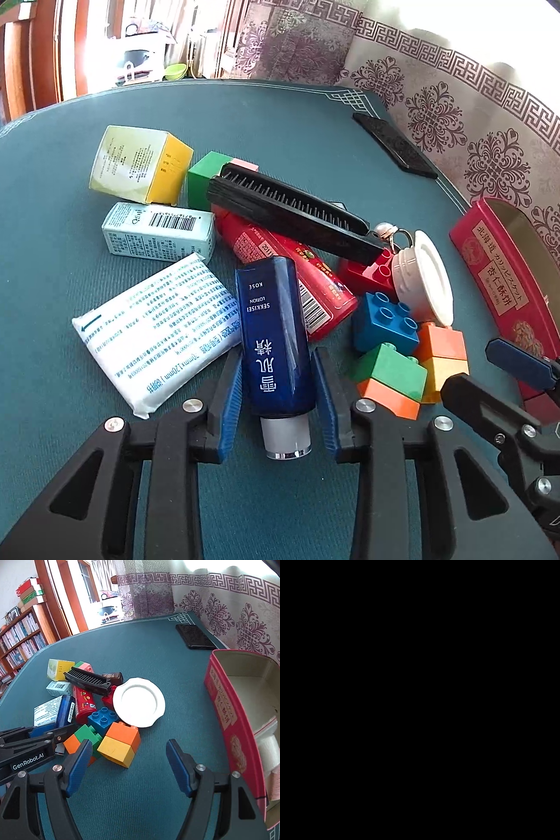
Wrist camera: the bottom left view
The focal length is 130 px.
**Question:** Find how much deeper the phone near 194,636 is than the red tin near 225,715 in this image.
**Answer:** 17.4 centimeters

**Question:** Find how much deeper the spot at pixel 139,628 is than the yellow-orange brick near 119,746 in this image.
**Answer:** 28.1 centimeters

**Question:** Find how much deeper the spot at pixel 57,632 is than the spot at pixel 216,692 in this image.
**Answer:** 89.9 centimeters

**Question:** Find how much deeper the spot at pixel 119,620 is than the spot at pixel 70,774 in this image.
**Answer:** 266.4 centimeters

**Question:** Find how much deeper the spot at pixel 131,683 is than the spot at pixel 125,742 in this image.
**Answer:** 4.1 centimeters

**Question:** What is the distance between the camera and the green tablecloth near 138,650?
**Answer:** 30.7 centimeters

